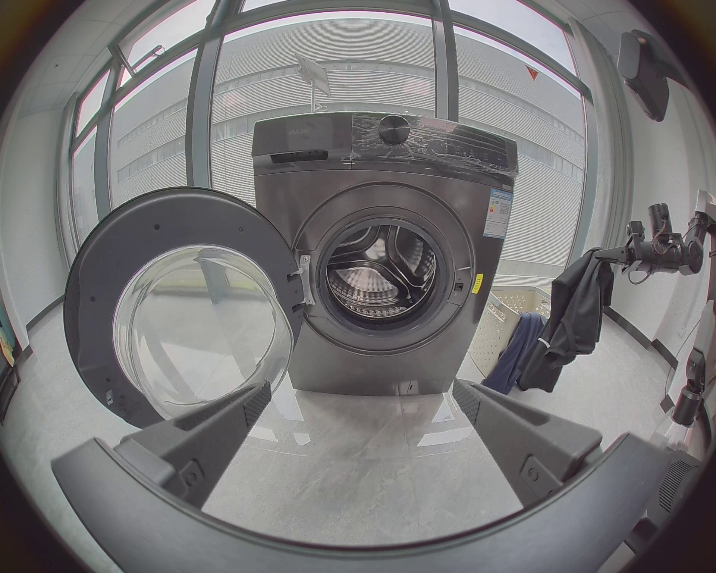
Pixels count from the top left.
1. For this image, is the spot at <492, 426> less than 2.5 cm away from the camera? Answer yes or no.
No.
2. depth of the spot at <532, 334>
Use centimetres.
51.2 cm.
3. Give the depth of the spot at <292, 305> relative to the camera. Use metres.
0.413 m.
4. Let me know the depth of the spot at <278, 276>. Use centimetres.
36.4 cm.
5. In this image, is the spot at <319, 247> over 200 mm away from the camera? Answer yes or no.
Yes.
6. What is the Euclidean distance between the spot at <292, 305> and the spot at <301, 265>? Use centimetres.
9.6 cm.
